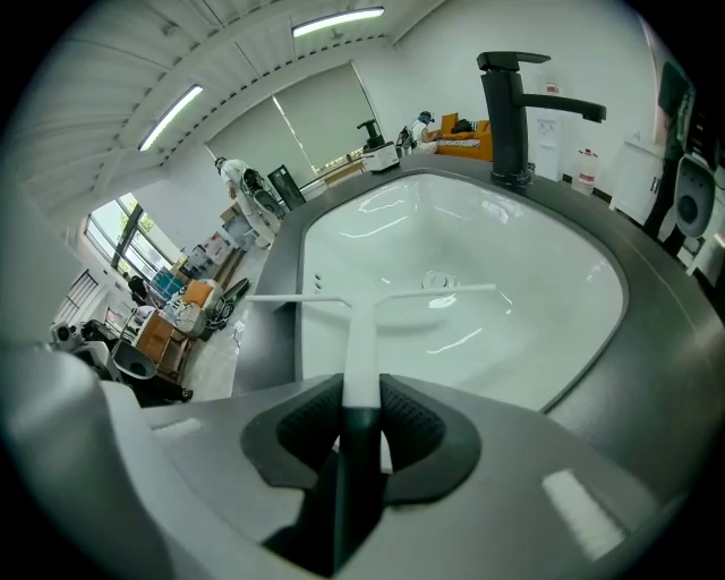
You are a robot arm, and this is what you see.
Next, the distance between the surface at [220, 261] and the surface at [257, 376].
Roughly 4.43 metres.
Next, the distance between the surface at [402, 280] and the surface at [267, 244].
Roughly 3.33 metres.
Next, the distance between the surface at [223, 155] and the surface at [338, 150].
Roughly 2.61 metres.
